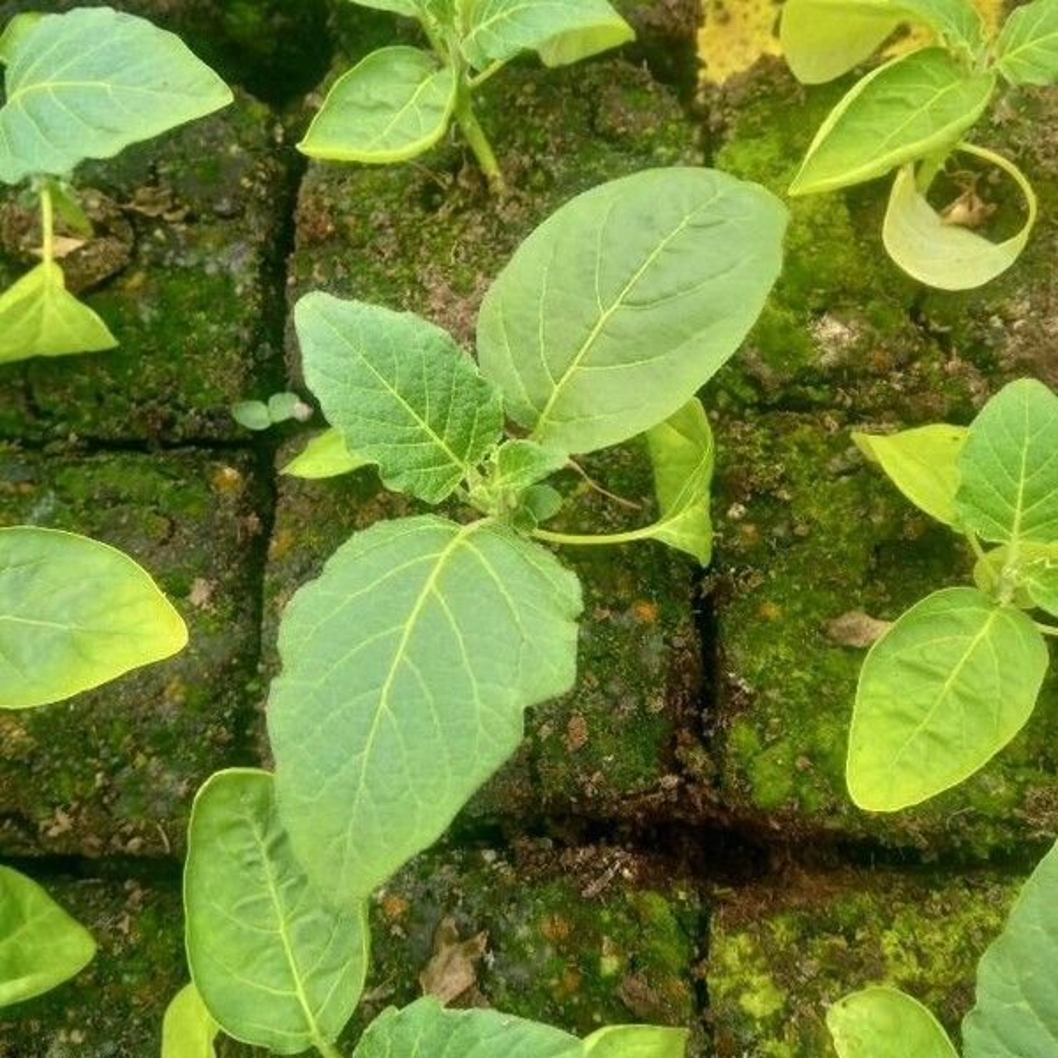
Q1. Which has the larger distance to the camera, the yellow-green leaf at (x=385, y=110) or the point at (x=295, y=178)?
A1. the point at (x=295, y=178)

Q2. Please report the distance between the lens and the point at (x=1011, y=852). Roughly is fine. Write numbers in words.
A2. twenty-three centimetres

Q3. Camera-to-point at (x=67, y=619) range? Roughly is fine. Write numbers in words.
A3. twenty-two centimetres

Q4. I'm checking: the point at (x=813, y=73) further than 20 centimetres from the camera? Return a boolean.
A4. true

